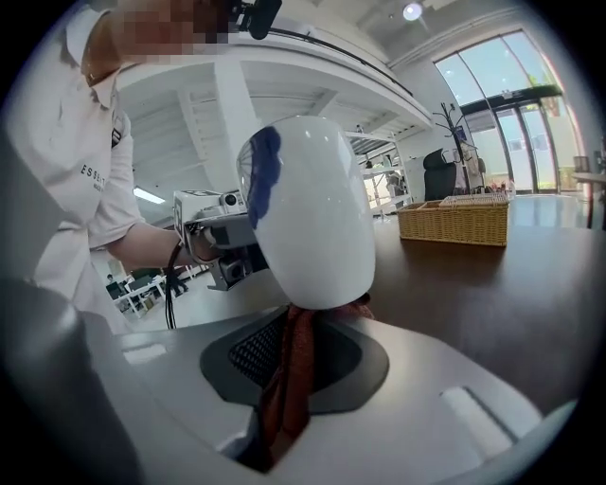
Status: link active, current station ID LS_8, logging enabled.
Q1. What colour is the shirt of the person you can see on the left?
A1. White.

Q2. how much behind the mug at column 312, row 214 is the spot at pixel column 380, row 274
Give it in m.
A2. 0.214

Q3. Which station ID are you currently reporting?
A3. The current station ID is LS_8.

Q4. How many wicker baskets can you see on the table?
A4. There is one wicker basket on the table.

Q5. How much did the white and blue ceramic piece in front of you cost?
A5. Can't tell from the photo.

